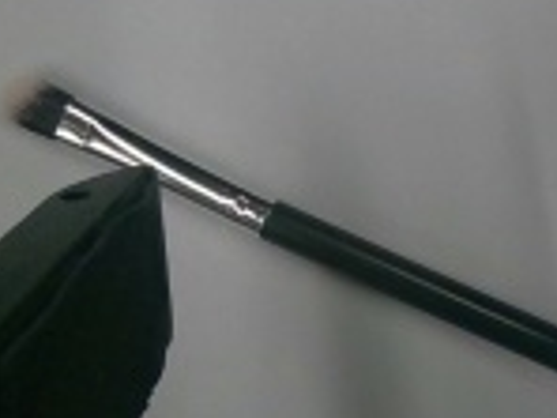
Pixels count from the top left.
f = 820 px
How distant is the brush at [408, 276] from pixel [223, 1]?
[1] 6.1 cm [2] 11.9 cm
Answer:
1
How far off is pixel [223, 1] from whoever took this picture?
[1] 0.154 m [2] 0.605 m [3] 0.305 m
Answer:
1
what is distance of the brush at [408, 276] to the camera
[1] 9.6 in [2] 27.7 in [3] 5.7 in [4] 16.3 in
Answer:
3
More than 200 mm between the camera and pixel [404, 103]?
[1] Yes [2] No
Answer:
2
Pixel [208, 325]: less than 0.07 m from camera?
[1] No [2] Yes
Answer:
1
